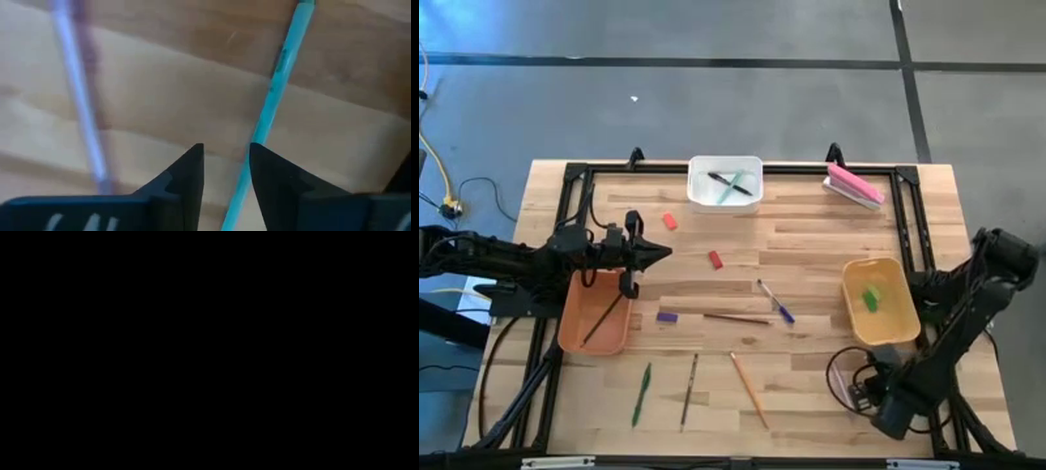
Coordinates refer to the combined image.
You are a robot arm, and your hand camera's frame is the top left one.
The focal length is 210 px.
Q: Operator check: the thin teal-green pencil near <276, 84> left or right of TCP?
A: My answer: right.
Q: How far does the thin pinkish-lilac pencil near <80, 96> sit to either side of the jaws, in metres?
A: 0.082 m to the left to line up with the thin pinkish-lilac pencil near <80, 96>.
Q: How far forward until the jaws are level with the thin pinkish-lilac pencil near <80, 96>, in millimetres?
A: Close to 16 mm.
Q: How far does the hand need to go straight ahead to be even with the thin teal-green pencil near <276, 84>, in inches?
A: Around 0.5 in forward.
